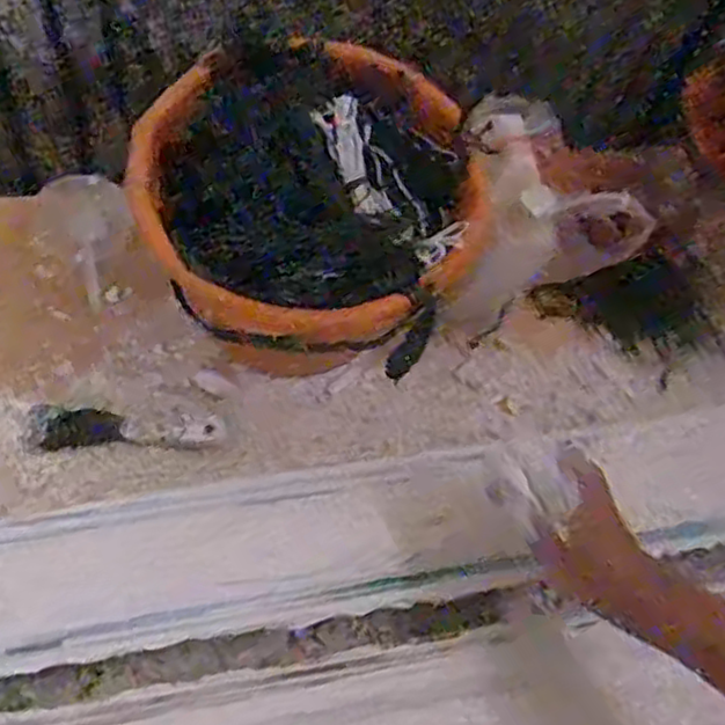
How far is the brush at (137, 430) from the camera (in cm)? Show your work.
Opposite edges: (28, 428), (224, 428)
True size across the view ≈ 17.4 cm
Apparent size = 224 - 28 = 196 px
Focal length ≈ 810 px
Depth = focal length · true size / apparent size = 810 · 17.4 / 196 = 71.9 cm
